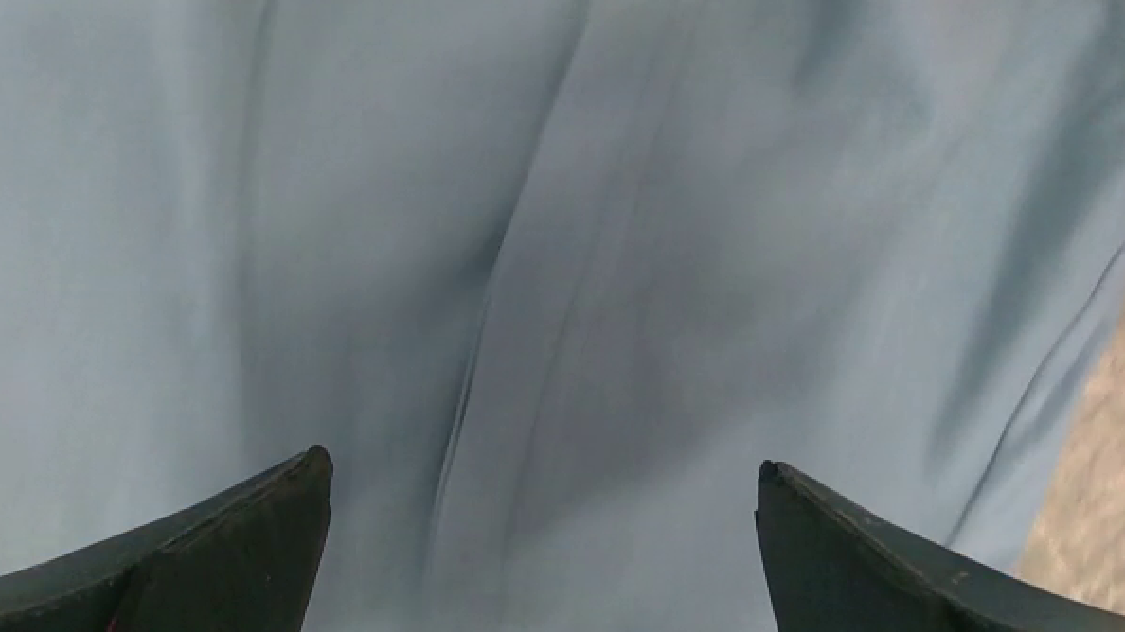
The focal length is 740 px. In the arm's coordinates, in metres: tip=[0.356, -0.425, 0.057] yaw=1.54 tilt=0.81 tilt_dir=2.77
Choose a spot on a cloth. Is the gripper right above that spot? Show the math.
Cloth: at (567, 226)
Going straight down, the gripper lands at: (500, 440)
Offset right in the image ≈ 0.016 m
Offset up in the image ≈ 0.053 m
Image right, in the arm's axes = (cos(yaw), sin(yaw)) = (cos(1.54), sin(1.54)) = (0.031, 1.000)
Image up, in the arm's axes = (-sin(yaw), cos(yaw)) = (-1.000, 0.031)
Move = offset right * image right + offset up * image up = 0.016 * (0.031, 1.000) + 0.053 * (-1.000, 0.031) = (-0.053, 0.018) m
Target = tip + move = (0.356, -0.425) + (-0.053, 0.018) = (0.303, -0.407) m
Distance to move = sqrt((-0.053)^2 + 0.018^2) = 0.056 m
Lined up (within 0.02 m)? 0.056 >= 0.02, so no
